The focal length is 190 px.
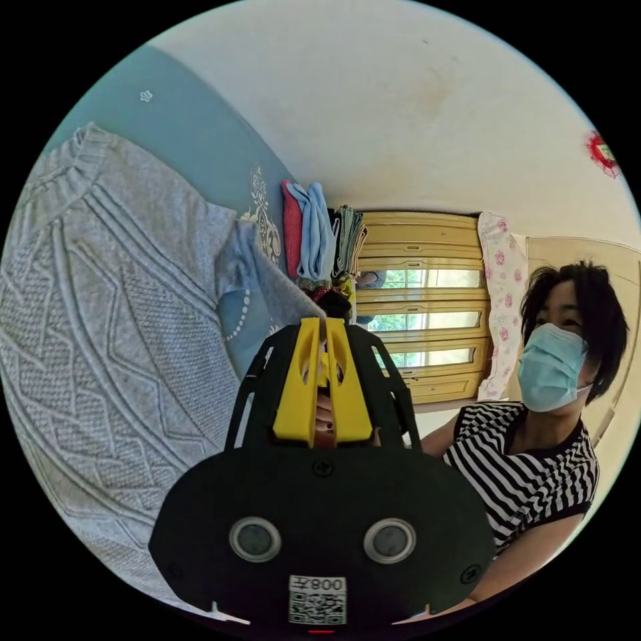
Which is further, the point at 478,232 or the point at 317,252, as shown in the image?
the point at 478,232

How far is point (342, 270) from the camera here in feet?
3.641

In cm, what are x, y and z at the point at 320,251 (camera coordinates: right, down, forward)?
(-0.9, -29.8, 72.4)

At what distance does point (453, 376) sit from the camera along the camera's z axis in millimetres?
1817

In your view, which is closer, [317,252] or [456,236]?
[317,252]

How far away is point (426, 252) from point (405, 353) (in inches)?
40.60

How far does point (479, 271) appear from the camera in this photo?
1.448 metres

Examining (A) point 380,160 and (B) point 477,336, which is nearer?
(A) point 380,160

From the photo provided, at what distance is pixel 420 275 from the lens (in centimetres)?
159.9

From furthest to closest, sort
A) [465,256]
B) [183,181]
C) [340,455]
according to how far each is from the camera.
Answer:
[465,256] → [183,181] → [340,455]

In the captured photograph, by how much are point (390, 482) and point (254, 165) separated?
0.690 m

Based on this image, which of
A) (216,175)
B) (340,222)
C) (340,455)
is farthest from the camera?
(340,222)

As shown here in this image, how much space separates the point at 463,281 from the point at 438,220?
2.123ft

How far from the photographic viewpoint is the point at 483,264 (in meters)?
1.386

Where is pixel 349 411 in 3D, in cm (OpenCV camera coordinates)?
(1.1, 3.4, 6.9)

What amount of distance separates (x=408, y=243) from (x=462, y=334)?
1122 millimetres

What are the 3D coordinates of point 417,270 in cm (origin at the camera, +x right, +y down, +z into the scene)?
(89.7, -51.7, 158.6)

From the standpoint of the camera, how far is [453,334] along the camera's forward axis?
1.699 metres

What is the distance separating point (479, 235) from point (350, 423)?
7.076 ft

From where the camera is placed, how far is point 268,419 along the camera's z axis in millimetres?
64

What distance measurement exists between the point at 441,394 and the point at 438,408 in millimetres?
209

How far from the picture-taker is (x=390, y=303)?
5.653 feet

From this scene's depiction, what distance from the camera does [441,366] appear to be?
5.954 feet
